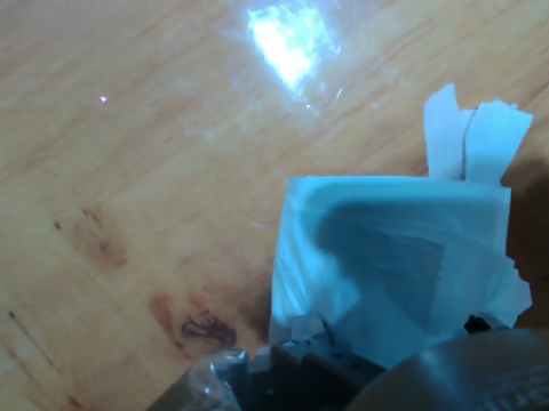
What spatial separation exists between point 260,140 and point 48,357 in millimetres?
190

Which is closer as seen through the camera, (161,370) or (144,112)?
(144,112)

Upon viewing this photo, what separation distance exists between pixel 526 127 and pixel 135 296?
0.25m

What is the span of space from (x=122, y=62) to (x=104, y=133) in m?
0.04

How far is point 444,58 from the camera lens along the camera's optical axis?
28.7cm

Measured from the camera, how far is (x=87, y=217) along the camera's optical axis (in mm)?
315

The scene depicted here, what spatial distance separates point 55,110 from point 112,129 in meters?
0.03

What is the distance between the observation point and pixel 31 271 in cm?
32.3

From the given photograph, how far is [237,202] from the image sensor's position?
12.13 inches

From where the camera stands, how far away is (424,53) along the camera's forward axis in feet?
0.94

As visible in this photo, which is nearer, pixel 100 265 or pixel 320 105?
pixel 320 105

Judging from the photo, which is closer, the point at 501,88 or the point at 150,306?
the point at 501,88

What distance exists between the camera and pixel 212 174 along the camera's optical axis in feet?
1.00

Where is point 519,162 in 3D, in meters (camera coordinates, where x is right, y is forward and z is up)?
(0.141, 0.293, 0.025)

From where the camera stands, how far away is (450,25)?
28.4cm

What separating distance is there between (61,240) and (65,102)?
8.2cm

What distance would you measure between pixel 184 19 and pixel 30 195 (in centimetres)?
13.8

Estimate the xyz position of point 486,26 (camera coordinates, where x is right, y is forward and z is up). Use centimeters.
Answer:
(11.7, 28.3, 9.9)

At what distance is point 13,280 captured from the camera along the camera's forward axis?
0.33m

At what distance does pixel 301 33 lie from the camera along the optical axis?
290 mm

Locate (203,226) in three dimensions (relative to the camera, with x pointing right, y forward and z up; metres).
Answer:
(-0.043, 0.312, -0.013)
